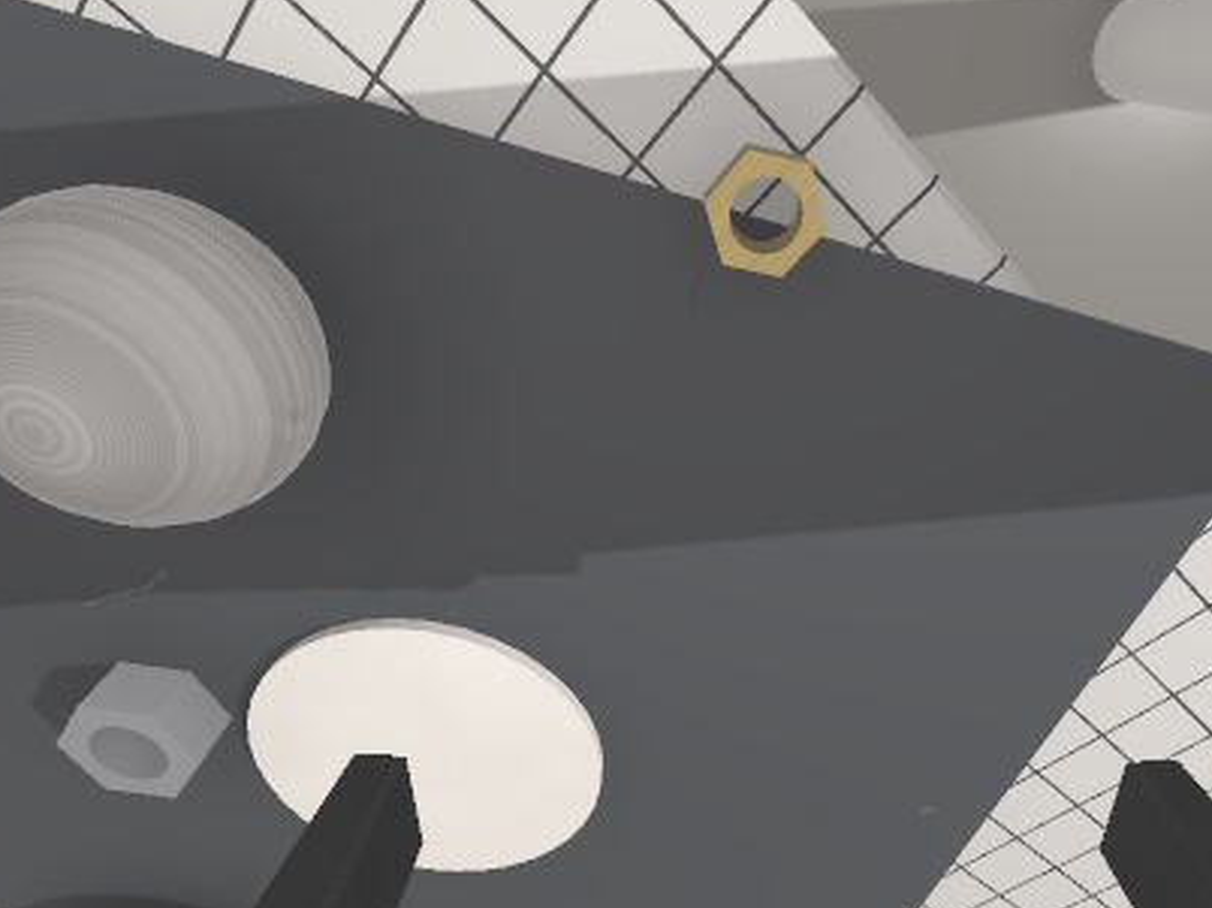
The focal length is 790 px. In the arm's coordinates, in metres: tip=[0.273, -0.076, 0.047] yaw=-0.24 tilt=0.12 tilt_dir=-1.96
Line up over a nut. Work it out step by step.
Nut: pixel (782, 245)
Spot straight below the gripper: (741, 498)
Offset right in the image ≈ 0.005 m
Offset up in the image ≈ 0.058 m
Image right, in the arm's axes = (cos(yaw), sin(yaw)) = (cos(-0.24), sin(-0.24)) = (0.971, -0.238)
Image up, in the arm's axes = (-sin(yaw), cos(yaw)) = (0.238, 0.971)
Move = offset right × image right + offset up × image up = 0.005 × (0.971, -0.238) + 0.058 × (0.238, 0.971) = (0.019, 0.055) m
Target = tip + move = (0.273, -0.076) + (0.019, 0.055) = (0.292, -0.021) m
Length of the move = √(0.019² + 0.055²) = 0.058 m
Lined up to begin with (within 0.02 m)? 0.058 ≥ 0.02, so no
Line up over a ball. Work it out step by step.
Ball: pixel (128, 354)
Spot straight below the gripper: (741, 498)
Offset right in the image ≈ -0.091 m
Offset up in the image ≈ 0.052 m
Image right, in the arm's axes = (cos(yaw), sin(yaw)) = (cos(-0.24), sin(-0.24)) = (0.971, -0.238)
Image up, in the arm's axes = (-sin(yaw), cos(yaw)) = (0.238, 0.971)
Move = offset right × image right + offset up × image up = -0.091 × (0.971, -0.238) + 0.052 × (0.238, 0.971) = (-0.076, 0.072) m
Target = tip + move = (0.273, -0.076) + (-0.076, 0.072) = (0.197, -0.004) m
Length of the move = √((-0.076)² + 0.072²) = 0.105 m
Lined up to begin with (within 0.02 m)? 0.105 ≥ 0.02, so no
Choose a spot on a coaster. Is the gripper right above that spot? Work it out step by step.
Coaster: pixel (453, 725)
Spot straight below the gripper: (741, 498)
Offset right in the image ≈ -0.076 m
Offset up in the image ≈ -0.071 m
Image right, in the arm's axes = (cos(yaw), sin(yaw)) = (cos(-0.24), sin(-0.24)) = (0.971, -0.238)
Image up, in the arm's axes = (-sin(yaw), cos(yaw)) = (0.238, 0.971)
Move = offset right × image right + offset up × image up = -0.076 × (0.971, -0.238) + (-0.071) × (0.238, 0.971) = (-0.091, -0.051) m
Target = tip + move = (0.273, -0.076) + (-0.091, -0.051) = (0.182, -0.127) m
Length of the move = √((-0.091)² + (-0.051)²) = 0.104 m
Lined up (within 0.02 m)? 0.104 ≥ 0.02, so no
